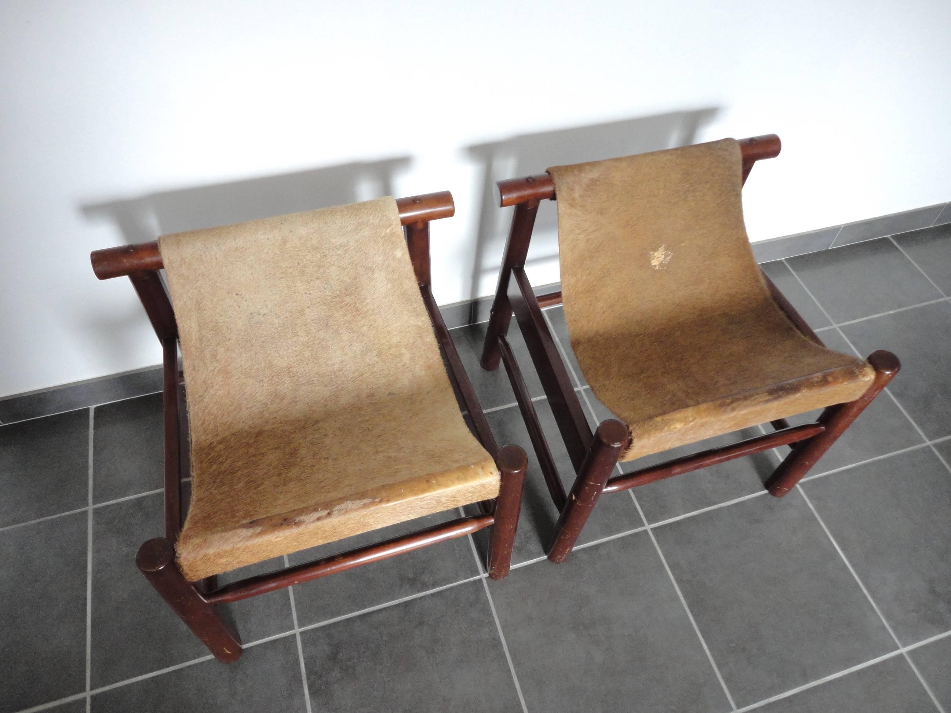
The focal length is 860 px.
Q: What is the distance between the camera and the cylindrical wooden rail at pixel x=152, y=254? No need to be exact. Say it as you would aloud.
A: One hundred forty-two centimetres
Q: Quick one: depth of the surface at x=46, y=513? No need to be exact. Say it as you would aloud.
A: One hundred eighty centimetres
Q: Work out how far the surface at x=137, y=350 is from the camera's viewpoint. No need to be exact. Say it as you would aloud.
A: One hundred eighty-nine centimetres
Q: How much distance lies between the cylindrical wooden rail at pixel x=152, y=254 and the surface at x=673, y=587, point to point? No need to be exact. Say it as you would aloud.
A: One hundred eighteen centimetres
